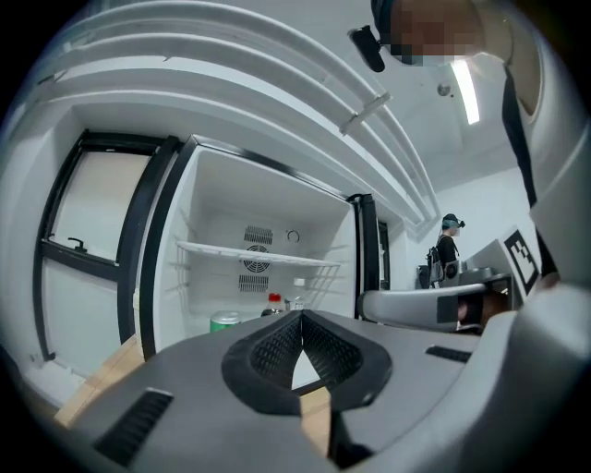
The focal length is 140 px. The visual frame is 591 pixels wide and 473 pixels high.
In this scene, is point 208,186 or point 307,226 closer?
point 208,186

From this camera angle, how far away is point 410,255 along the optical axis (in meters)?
1.718

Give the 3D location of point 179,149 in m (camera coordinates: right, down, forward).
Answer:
(-0.816, -0.617, 0.698)

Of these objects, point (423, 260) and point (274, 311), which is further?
point (423, 260)

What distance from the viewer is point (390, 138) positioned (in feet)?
2.852

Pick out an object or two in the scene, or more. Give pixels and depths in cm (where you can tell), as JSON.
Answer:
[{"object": "person", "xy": [447, 252]}, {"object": "green can", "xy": [223, 321], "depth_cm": 22.6}]

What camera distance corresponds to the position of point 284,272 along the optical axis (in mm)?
449

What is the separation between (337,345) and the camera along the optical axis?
0.206ft

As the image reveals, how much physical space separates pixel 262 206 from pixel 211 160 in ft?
0.592

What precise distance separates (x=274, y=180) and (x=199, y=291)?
13.22 inches

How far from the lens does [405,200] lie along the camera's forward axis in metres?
1.599

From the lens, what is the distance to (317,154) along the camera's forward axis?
3.136 feet

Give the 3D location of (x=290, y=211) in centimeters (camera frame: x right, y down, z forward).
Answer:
(-1.9, -7.7, 39.4)

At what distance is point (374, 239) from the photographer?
1.034 ft

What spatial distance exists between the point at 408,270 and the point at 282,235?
6.475ft

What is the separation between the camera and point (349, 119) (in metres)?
0.748

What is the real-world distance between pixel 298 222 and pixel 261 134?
673 mm

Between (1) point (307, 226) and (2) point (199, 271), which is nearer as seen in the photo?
(2) point (199, 271)
